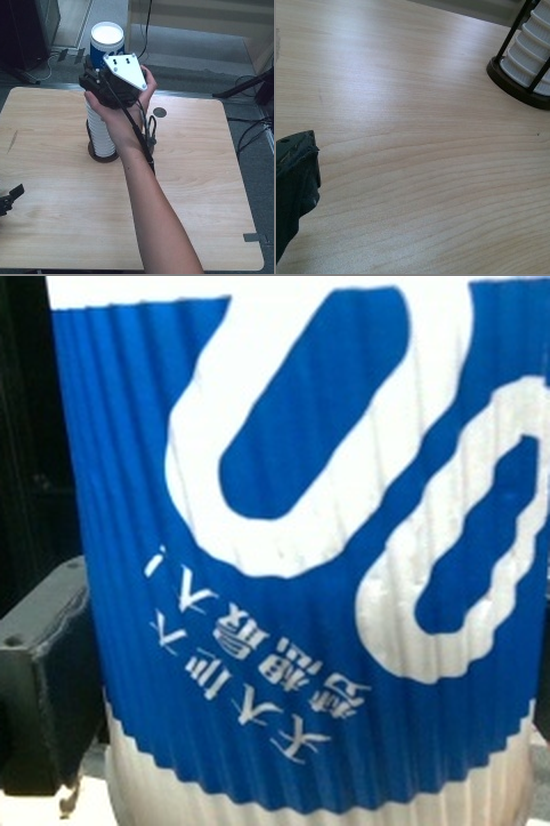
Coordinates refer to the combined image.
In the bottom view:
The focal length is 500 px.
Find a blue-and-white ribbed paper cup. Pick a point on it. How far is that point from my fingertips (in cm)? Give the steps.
Where the fingertips would meet: pixel (306, 579), depth ≈ 11.2 cm
Blue-and-white ribbed paper cup: pixel (303, 561), depth ≈ 5.1 cm
Ahead = object depth − fingertip depth = 5.1 − 11.2 = -6.1 cm
Right of the fingertips ≈ -0.5 cm
Down from the fingertips ≈ -0.5 cm
Total distance = √(ahead² + right² + down²) = √((-6.1)² + (-0.5)² + (-0.5)²) = 6.1 cm
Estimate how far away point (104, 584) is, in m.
0.061
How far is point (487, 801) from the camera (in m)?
0.066
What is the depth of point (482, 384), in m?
0.048
